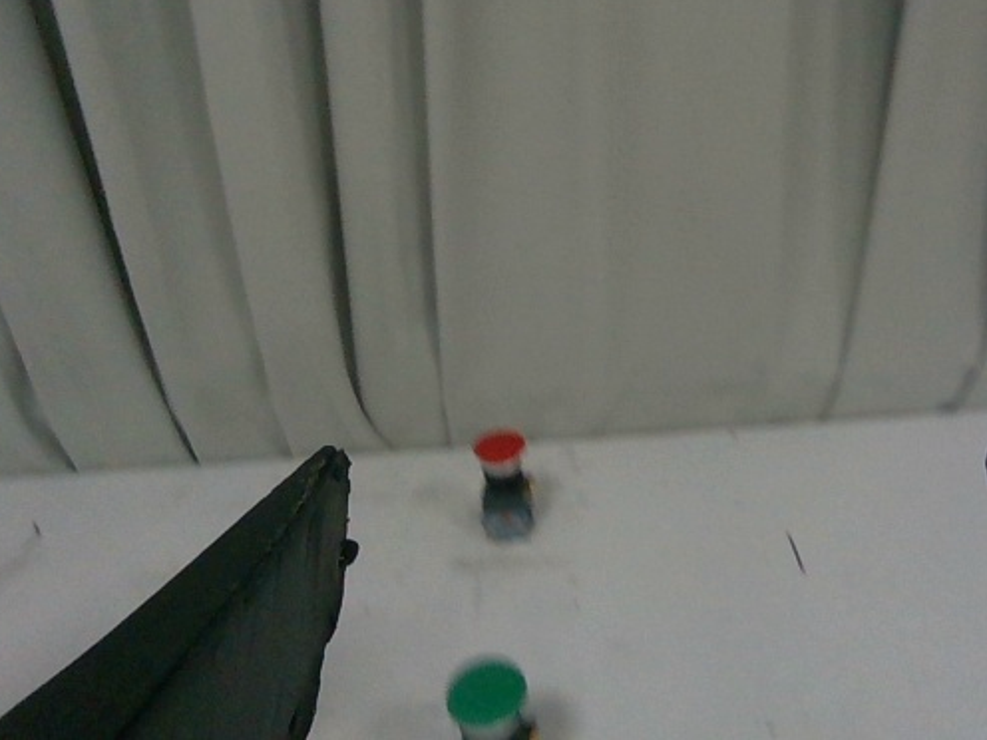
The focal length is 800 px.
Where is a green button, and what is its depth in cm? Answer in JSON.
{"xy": [488, 691], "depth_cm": 36.6}
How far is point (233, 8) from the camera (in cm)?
52.4
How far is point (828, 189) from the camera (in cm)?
60.2
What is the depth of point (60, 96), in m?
0.574
